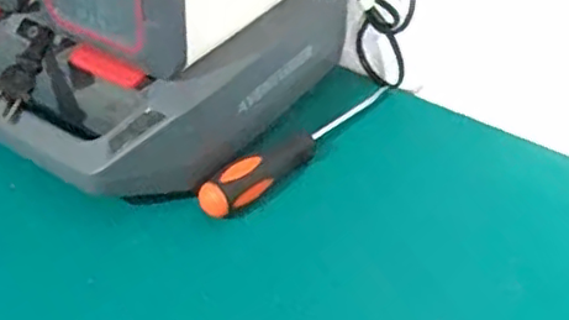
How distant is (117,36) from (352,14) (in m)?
0.21

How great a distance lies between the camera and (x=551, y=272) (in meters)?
0.53

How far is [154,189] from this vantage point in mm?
437

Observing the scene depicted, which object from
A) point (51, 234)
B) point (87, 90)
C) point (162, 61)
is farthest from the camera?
point (51, 234)

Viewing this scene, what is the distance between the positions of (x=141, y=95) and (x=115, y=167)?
0.05 m

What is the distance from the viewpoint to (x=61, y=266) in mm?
521

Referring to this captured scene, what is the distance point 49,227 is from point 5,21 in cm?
14.6

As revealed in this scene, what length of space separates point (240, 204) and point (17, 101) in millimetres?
149

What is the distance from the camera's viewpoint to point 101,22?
0.42 meters

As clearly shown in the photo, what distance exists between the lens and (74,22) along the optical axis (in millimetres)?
427

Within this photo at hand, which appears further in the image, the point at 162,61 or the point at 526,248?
the point at 526,248

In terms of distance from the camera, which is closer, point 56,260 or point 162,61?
point 162,61

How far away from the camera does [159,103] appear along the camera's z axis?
1.372 feet

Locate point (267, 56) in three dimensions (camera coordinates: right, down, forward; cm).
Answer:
(-1.2, -6.7, 46.4)

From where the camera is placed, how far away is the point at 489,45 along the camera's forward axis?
2.876 feet

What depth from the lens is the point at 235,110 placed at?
44.7 cm

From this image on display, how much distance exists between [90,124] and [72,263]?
0.359ft

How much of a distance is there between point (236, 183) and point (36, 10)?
176 millimetres

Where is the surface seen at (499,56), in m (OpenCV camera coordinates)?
(0.258, -0.126, 0.882)

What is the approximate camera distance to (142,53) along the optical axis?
418mm

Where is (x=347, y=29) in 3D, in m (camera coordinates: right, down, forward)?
(0.048, -0.102, 0.558)

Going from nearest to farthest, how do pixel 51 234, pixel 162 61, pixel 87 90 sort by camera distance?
pixel 162 61 < pixel 87 90 < pixel 51 234

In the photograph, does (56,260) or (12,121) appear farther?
(56,260)
